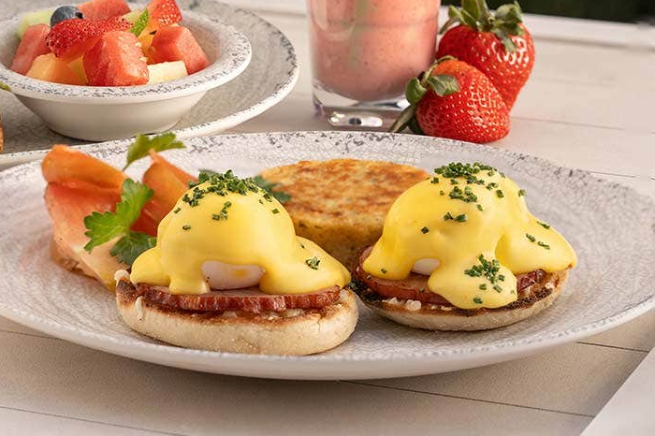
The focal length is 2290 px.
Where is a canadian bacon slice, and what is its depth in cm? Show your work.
Pixel: (238, 299)
Opposite edges: (137, 293), (339, 299)
Size in the image = sqrt((339 - 137)**2 + (299 - 293)**2) = 202 px
True size ~ 6.9 cm
Depth = focal length * true size / size in the image = 2290 * 6.9 / 202 = 78.2 cm
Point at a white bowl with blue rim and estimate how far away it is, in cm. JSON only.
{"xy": [109, 99], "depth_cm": 95.5}
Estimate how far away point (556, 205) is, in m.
0.881
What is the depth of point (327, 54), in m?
1.047
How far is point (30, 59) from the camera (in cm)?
100.7
